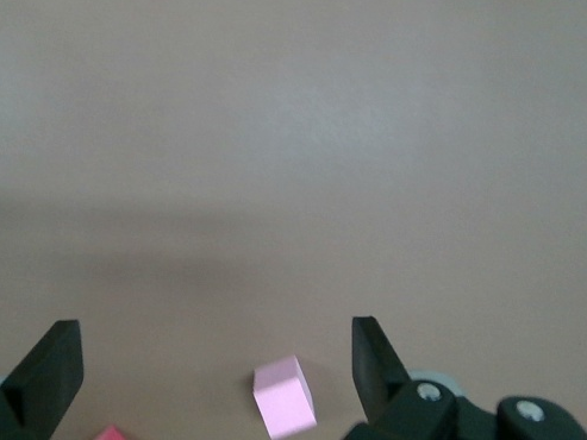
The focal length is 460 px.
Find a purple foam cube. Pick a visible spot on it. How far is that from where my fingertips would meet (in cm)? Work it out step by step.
Where the fingertips would meet: at (217, 324), depth ≈ 16.4 cm
Purple foam cube: at (281, 389), depth ≈ 56.0 cm
Ahead = object depth - fingertip depth = 56.0 - 16.4 = 39.6 cm
Right of the fingertips ≈ 5.2 cm
Down from the fingertips ≈ 22.5 cm
Straight-line distance = sqrt(ahead^2 + right^2 + down^2) = sqrt(39.6^2 + 5.2^2 + 22.5^2) = 45.8 cm
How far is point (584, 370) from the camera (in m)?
0.606
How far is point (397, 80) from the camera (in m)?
0.616
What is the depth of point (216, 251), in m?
0.624
